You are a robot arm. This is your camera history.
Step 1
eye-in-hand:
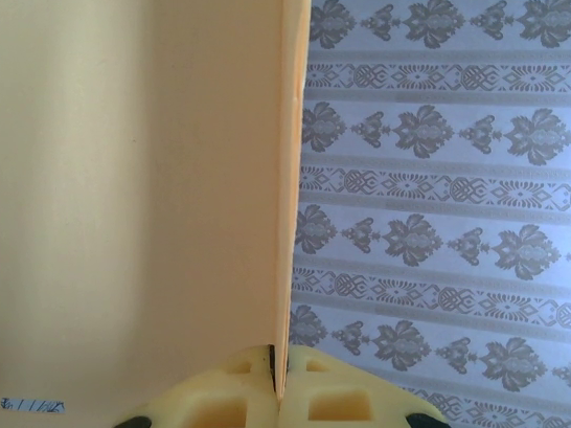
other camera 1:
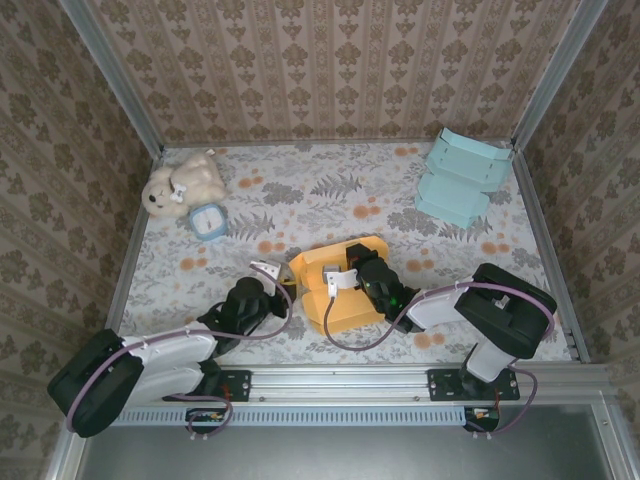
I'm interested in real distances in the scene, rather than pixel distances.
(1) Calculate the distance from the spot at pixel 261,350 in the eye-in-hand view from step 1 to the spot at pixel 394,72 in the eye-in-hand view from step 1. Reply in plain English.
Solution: Close to 52.3 cm.
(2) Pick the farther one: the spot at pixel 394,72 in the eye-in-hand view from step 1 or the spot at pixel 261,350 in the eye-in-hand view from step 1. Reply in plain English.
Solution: That would be the spot at pixel 394,72 in the eye-in-hand view from step 1.
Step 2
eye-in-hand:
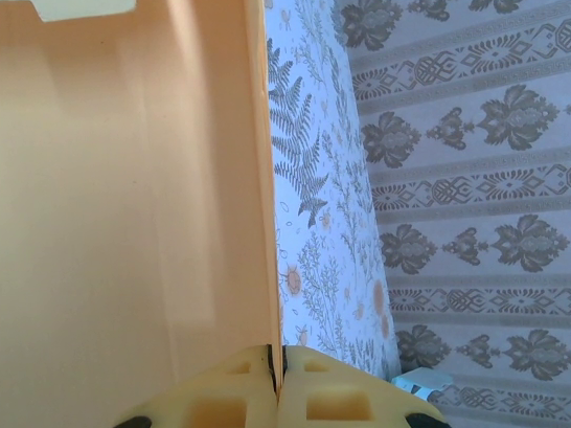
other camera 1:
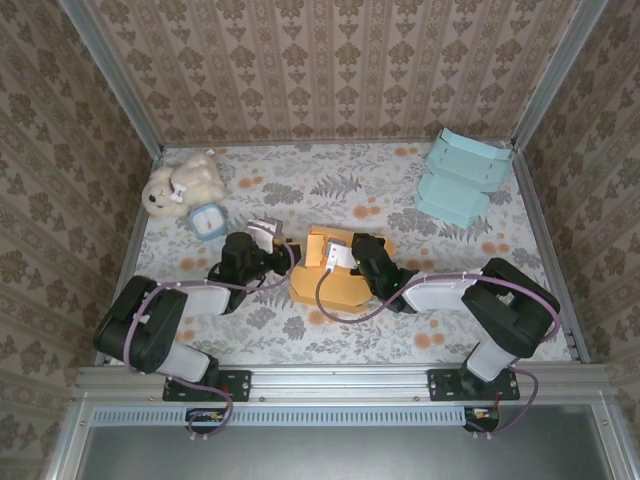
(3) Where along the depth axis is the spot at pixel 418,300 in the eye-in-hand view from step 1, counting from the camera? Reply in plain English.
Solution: Estimated at 54.1 cm.
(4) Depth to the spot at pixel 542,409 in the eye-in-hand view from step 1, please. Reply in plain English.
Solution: 50.9 cm from the camera.
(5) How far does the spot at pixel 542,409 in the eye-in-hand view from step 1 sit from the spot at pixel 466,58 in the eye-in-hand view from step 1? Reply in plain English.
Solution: roughly 44.6 cm
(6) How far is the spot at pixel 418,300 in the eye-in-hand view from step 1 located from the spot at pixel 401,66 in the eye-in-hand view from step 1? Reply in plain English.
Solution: About 30.8 cm, straight-line.
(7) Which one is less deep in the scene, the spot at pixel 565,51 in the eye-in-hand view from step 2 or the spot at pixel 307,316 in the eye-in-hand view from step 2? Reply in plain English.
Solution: That would be the spot at pixel 307,316 in the eye-in-hand view from step 2.
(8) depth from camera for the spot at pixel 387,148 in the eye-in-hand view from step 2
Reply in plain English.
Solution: The depth is 50.8 cm.
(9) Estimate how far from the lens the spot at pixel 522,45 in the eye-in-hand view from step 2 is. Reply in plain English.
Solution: The depth is 42.0 cm.
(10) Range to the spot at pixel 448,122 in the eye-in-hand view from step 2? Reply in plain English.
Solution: Its depth is about 47.0 cm.
